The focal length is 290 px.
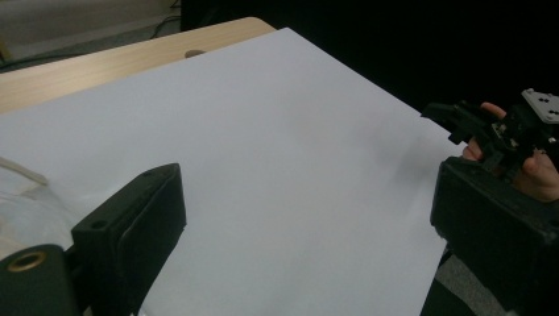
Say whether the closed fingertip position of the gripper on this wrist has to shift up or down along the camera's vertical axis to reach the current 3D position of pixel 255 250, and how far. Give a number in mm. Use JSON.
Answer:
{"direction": "down", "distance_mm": 93}

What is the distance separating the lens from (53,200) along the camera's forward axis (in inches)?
11.20

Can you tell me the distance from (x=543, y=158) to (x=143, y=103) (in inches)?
20.69

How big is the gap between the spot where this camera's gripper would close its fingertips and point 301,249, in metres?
0.23

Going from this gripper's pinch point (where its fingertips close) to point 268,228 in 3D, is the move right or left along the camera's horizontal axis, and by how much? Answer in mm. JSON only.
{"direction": "left", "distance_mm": 23}

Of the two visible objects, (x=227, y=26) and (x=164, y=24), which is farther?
(x=164, y=24)

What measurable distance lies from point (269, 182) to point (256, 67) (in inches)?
10.07

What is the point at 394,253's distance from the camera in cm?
35.8

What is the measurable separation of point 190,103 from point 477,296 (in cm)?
131.6

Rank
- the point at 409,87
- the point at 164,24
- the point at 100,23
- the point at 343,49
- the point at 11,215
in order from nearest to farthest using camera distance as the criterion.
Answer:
the point at 11,215
the point at 409,87
the point at 343,49
the point at 100,23
the point at 164,24

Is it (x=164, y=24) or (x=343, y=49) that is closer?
(x=343, y=49)

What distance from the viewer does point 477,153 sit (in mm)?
388

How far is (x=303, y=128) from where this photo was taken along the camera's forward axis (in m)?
0.46

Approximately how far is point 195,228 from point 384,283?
8.75 inches

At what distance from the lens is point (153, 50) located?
51.8 cm

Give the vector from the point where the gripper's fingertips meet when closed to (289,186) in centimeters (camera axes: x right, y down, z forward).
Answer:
(0.3, 3.0, 26.6)

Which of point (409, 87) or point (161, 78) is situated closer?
point (161, 78)

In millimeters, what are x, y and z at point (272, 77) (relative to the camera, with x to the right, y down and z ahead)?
(-14, -150, 527)

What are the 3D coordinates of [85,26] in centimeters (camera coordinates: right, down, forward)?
(-102.4, -69.1, 149.0)

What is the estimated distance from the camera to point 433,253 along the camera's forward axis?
0.37 meters

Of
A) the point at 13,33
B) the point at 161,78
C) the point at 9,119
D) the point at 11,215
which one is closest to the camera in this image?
the point at 11,215

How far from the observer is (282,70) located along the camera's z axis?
0.55m

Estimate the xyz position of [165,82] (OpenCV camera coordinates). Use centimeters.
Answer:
(-17.6, -11.7, 43.8)

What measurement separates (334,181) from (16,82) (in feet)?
1.50

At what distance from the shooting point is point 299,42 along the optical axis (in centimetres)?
63.5

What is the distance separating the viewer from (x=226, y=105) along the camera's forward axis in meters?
0.44

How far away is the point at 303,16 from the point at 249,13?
1.060 feet
